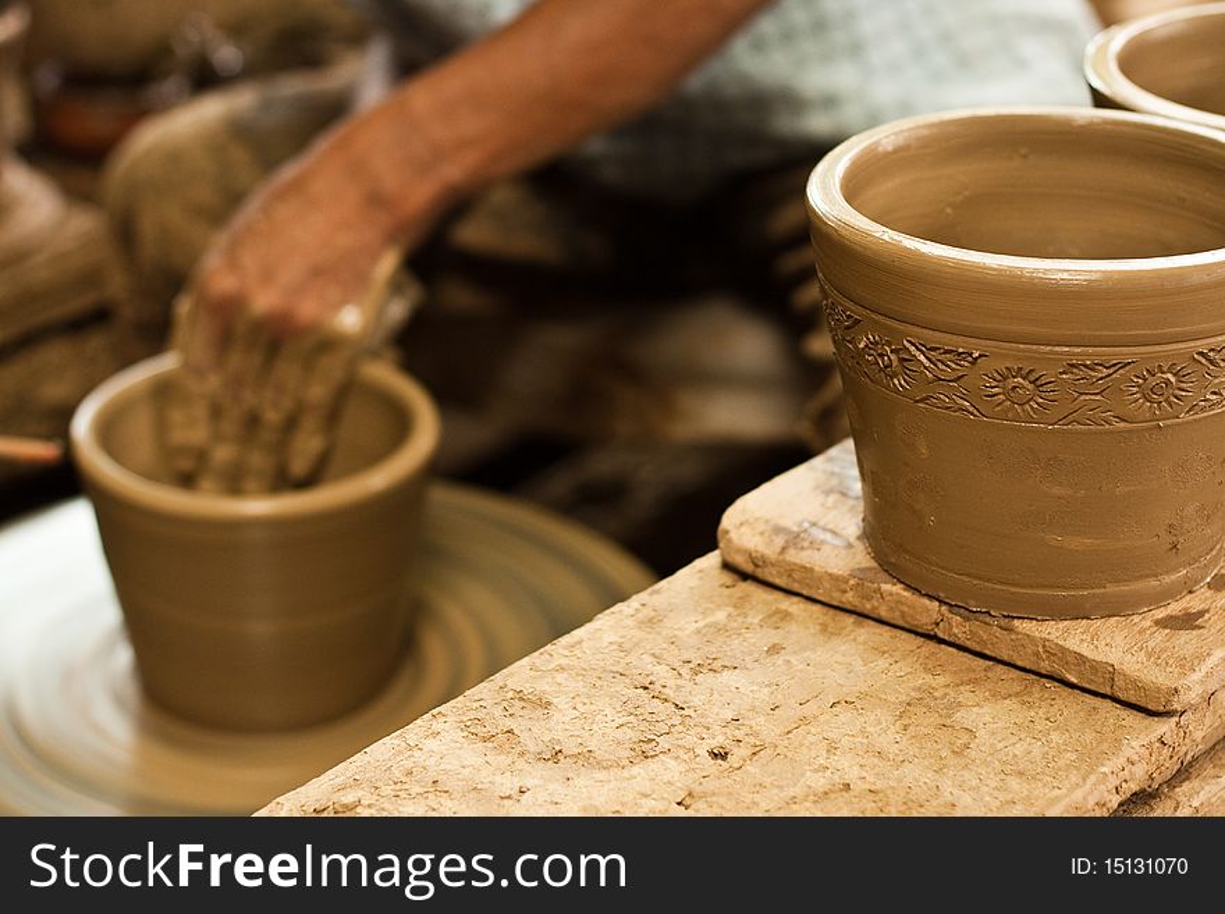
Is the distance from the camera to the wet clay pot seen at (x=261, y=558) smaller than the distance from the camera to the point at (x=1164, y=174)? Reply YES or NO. NO.
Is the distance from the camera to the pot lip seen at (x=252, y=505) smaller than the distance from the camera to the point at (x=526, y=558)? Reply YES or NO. YES.
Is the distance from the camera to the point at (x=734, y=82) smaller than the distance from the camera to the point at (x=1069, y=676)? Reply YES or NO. NO.
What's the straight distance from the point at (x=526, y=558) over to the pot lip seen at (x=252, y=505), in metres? Approx. 0.3 metres.
